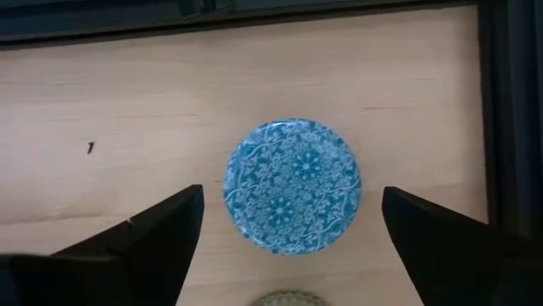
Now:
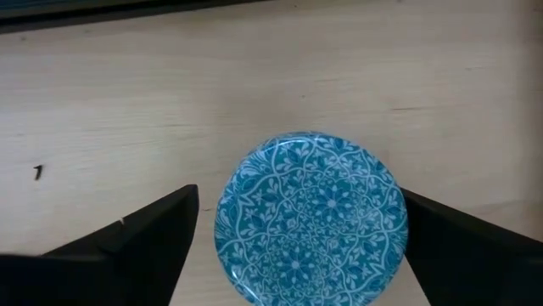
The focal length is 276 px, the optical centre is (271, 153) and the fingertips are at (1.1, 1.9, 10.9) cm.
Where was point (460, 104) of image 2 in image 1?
[414, 106]
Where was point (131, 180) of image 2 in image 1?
[161, 156]
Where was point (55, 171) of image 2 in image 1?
[103, 147]
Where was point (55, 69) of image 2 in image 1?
[107, 71]
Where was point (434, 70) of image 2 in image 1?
[396, 81]
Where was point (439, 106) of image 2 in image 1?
[399, 107]
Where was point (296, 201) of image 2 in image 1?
[281, 164]
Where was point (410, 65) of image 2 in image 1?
[377, 76]
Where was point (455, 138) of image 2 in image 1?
[410, 132]
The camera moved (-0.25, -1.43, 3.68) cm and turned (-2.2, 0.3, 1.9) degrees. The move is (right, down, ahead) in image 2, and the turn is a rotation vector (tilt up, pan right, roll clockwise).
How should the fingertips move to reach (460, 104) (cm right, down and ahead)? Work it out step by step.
Same point in image 1: (414, 106)
Lens distortion: small
With the camera's turn undone = (414, 106) rotated by (2.2, -0.3, -1.9) degrees = (411, 90)
Disparity in x = 411 − 460 = -49 px
Pixels from centre = 411 − 271 = 140 px
Depth = (focal length × move right − pixels from centre × move ahead) ÷ disparity = (276 × (-0.25) − 140 × 3.68) ÷ (-49) = (-69 − 515.2) ÷ (-49) = -584.2 ÷ (-49) = 11.9 cm
Right of the camera ≈ 8.3 cm
Down from the camera ≈ -2.2 cm
Offset = (right, down, depth) − fingertips = (8.3, -2.2, 11.9) − (1.1, 1.9, 10.9) = (7.2, -4.1, 1.0) cm
If I closed now, would that point be between the fingertips? no
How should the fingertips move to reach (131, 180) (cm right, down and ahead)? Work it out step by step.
Same point in image 1: (161, 156)
Lens distortion: small
With the camera's turn undone = (161, 156) rotated by (2.2, -0.3, -1.9) degrees = (159, 149)
Disparity in y = 149 − 180 = -31 px
Pixels from centre = 149 − 153 = -4 px
Depth = (focal length × move down − pixels from centre × move ahead) ÷ disparity = (276 × (-1.43) − (-4) × 3.68) ÷ (-31) = (-394.68 − (-14.72)) ÷ (-31) = -379.96 ÷ (-31) = 12.3 cm
Right of the camera = (x − centre x) × depth ÷ focal length = (131 − 271) × 12.3 ÷ 276 = -6.2 cm
Down from the camera = (y − centre y) × depth ÷ focal length = (180 − 153) × 12.3 ÷ 276 = 1.2 cm
Offset = (right, down, depth) − fingertips = (-6.2, 1.2, 12.3) − (1.1, 1.9, 10.9) = (-7.3, -0.7, 1.4) cm
If I closed now, would that point be between the fingertips? no
